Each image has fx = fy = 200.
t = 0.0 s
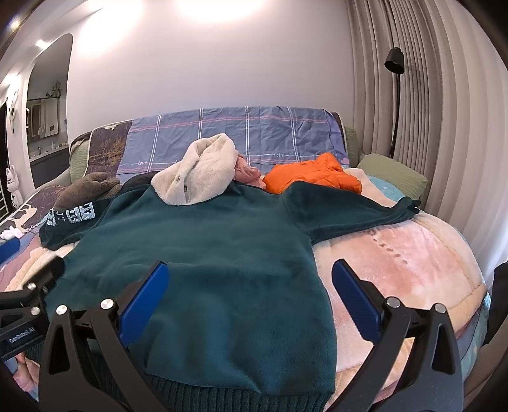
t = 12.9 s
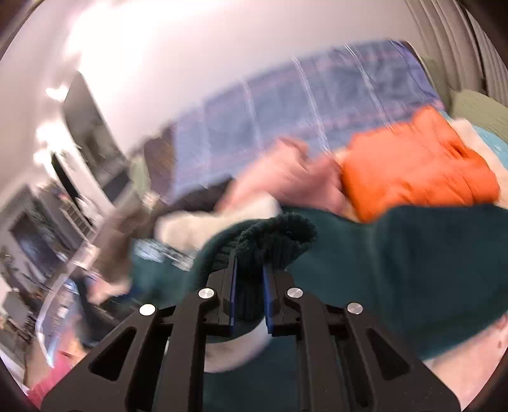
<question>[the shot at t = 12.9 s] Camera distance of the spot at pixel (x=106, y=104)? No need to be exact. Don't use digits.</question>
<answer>One thousand two hundred thirty-six millimetres.</answer>
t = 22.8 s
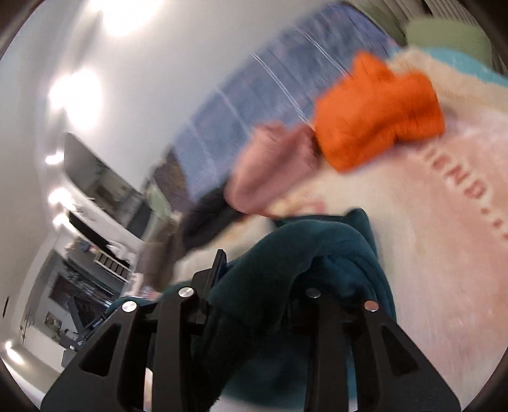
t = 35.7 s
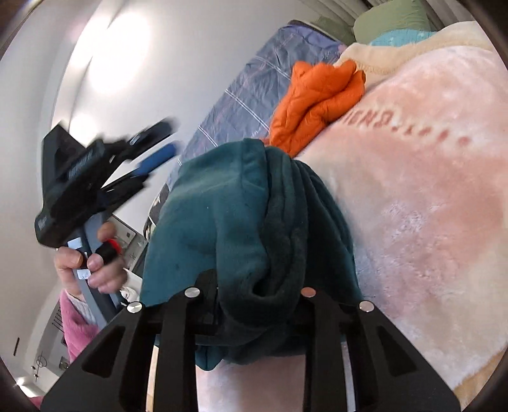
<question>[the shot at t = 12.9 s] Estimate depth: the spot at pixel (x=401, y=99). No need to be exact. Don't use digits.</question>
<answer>Six hundred nineteen millimetres.</answer>
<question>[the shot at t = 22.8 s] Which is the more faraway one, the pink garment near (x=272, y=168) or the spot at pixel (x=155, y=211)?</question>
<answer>The spot at pixel (x=155, y=211).</answer>
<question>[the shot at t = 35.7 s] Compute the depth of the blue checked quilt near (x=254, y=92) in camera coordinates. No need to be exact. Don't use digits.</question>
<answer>One thousand three millimetres.</answer>
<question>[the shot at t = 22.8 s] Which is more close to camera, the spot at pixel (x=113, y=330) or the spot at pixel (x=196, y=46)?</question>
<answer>The spot at pixel (x=113, y=330).</answer>
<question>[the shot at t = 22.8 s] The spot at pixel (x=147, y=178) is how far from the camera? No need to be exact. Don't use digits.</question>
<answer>One thousand seven hundred six millimetres.</answer>
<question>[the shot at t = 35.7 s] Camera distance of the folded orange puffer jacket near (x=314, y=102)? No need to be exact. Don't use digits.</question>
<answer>Two hundred ninety-nine millimetres.</answer>
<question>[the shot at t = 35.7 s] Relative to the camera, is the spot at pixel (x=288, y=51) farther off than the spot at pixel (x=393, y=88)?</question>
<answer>Yes.</answer>
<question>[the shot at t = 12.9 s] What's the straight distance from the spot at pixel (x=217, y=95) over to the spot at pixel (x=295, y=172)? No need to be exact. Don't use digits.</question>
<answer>Nine hundred fifty-four millimetres.</answer>
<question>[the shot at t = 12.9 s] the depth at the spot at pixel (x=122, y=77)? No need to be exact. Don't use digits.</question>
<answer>One thousand sixty-two millimetres.</answer>
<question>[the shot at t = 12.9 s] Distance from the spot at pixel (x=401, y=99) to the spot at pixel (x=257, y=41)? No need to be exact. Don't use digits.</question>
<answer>Eight hundred twenty-four millimetres.</answer>
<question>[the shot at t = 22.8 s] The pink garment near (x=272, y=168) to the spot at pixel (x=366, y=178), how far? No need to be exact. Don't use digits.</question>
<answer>One hundred ninety-four millimetres.</answer>
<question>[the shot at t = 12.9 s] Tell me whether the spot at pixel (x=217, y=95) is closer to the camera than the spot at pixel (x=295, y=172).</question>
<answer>No.</answer>
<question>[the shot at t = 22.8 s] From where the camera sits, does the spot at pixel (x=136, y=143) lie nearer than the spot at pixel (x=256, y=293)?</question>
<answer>No.</answer>
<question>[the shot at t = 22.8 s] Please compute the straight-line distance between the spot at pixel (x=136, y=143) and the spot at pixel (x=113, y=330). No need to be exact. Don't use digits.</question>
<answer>One thousand eight hundred thirty-seven millimetres.</answer>
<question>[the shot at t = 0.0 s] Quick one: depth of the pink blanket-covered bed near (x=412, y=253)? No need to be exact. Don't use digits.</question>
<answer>Two hundred eighty-six millimetres.</answer>
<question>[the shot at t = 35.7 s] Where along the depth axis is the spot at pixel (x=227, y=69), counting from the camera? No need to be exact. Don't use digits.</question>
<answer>One thousand seventy-eight millimetres.</answer>
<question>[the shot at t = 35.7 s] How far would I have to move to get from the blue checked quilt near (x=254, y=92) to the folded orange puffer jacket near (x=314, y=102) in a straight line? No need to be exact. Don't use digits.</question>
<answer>Eight hundred fifty-eight millimetres.</answer>
